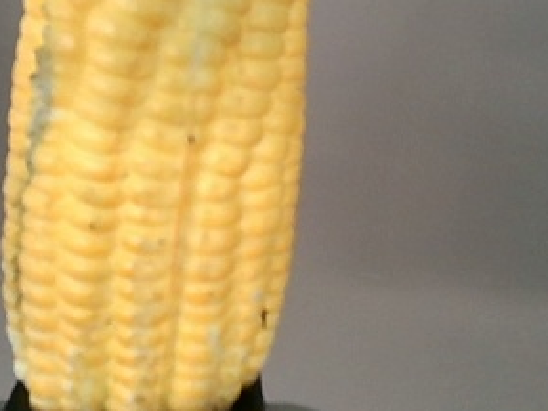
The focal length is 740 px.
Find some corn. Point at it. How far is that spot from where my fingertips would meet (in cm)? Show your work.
Where the fingertips would meet: pixel (151, 375), depth ≈ 16.4 cm
Corn: pixel (159, 73), depth ≈ 10.1 cm
Ahead = object depth - fingertip depth = 10.1 - 16.4 = -6.3 cm
Right of the fingertips ≈ 0.5 cm
Down from the fingertips ≈ -6.4 cm
Total distance = sqrt(ahead^2 + right^2 + down^2) = sqrt((-6.3)^2 + 0.5^2 + (-6.4)^2) = 9.0 cm
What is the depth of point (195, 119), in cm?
10.4
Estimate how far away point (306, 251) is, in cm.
40.6
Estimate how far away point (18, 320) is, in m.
0.118
